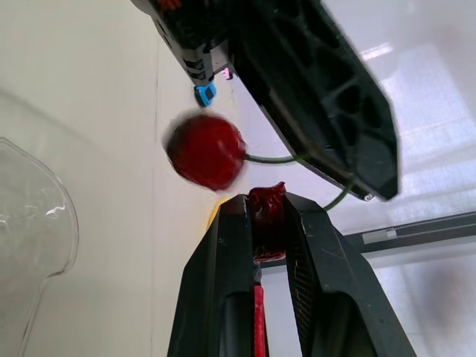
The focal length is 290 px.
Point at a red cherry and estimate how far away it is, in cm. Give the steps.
Position in the image: (205, 146)
Endpoints: (175, 131), (239, 169)
Size in the image = √((239 − 175)² + (169 − 131)²) = 74 px
Physical size ≈ 2.5 cm
Distance from the camera = focal length × physical size ÷ size in the image = 290 × 2.5 ÷ 74 = 9.8 cm
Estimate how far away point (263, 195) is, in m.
0.09
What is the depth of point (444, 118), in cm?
75.5
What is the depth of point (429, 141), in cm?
75.0
